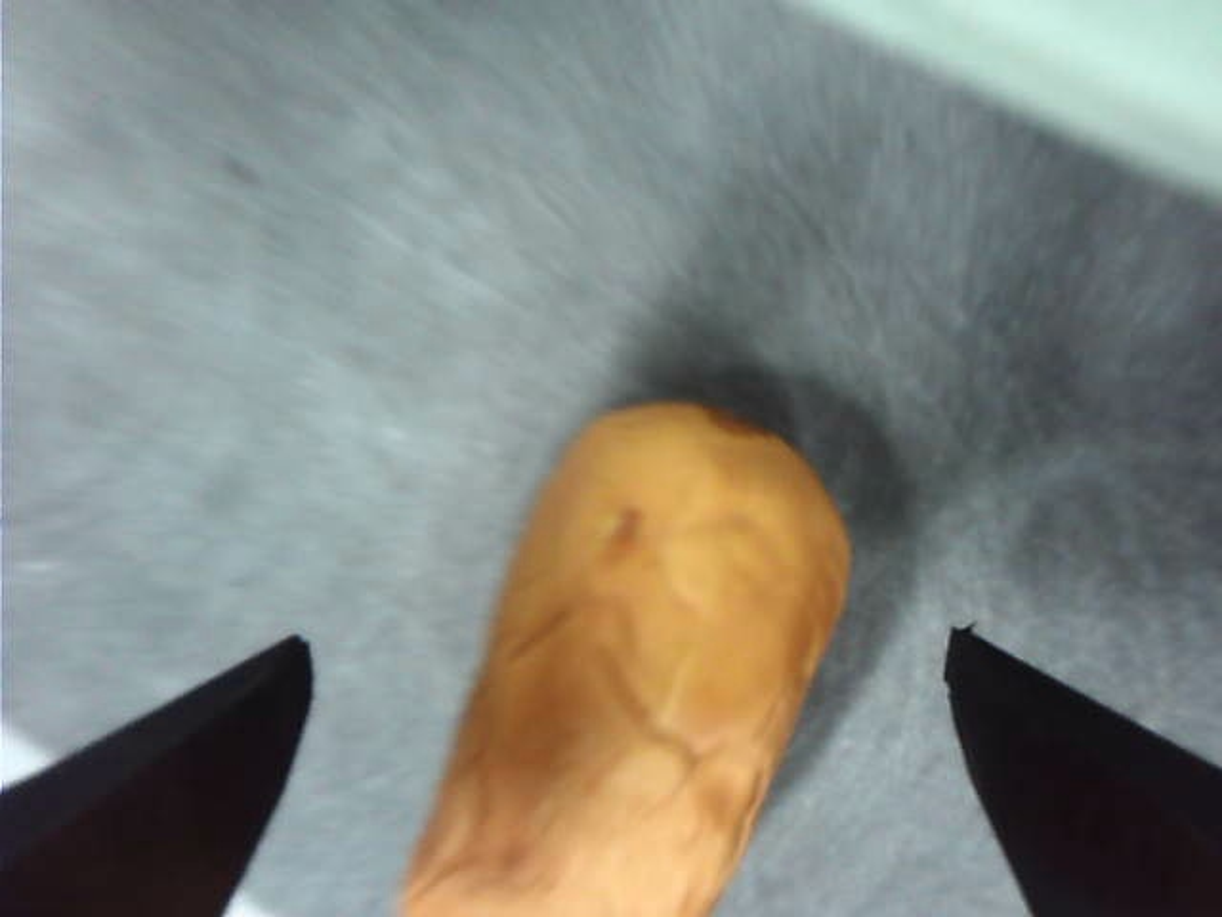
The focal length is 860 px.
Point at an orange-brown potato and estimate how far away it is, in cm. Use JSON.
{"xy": [673, 600], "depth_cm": 11.2}
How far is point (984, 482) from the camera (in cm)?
13.9
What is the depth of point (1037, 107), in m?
0.13
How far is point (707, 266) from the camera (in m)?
0.14
